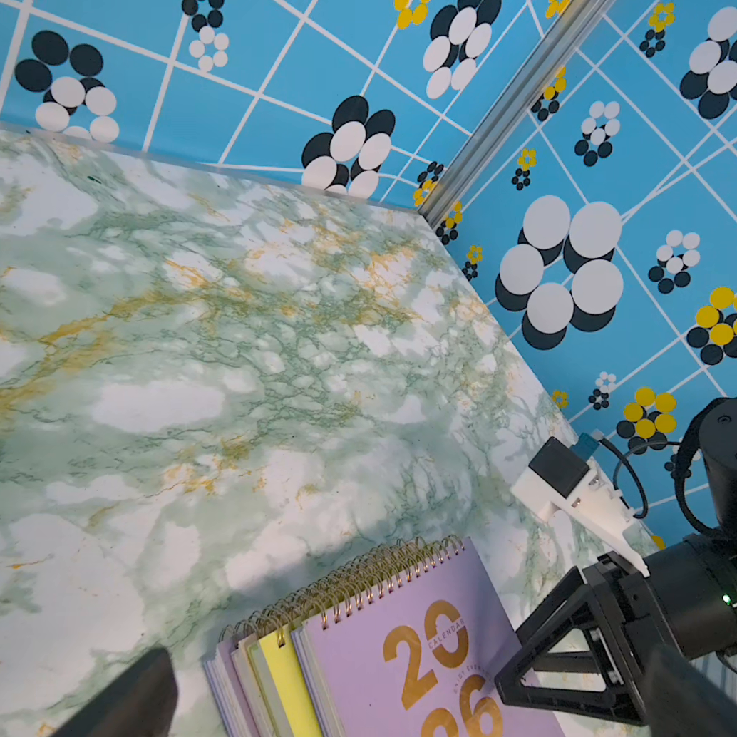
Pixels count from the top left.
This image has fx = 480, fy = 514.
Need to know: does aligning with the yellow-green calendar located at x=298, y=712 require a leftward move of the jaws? Yes.
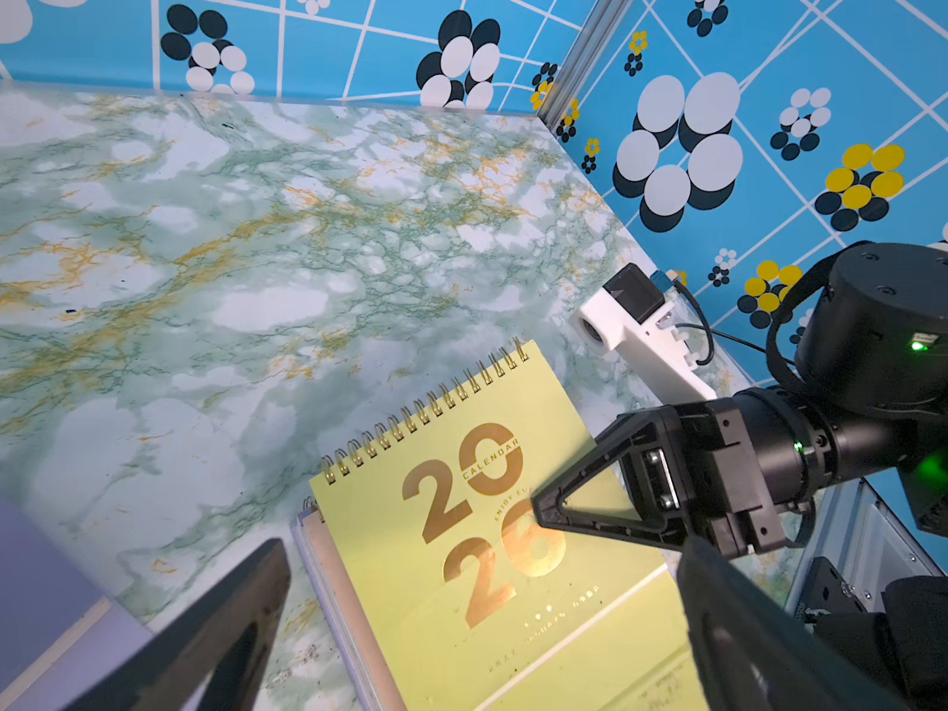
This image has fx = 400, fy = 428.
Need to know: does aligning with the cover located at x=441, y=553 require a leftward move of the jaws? Yes.
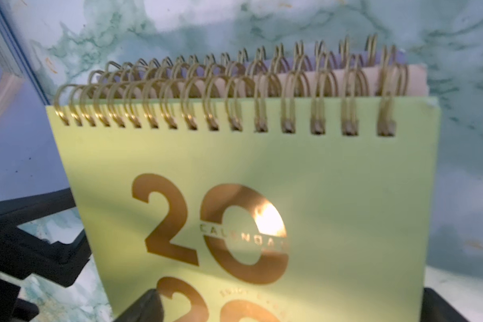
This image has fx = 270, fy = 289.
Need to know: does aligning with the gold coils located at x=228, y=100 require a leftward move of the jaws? Yes.
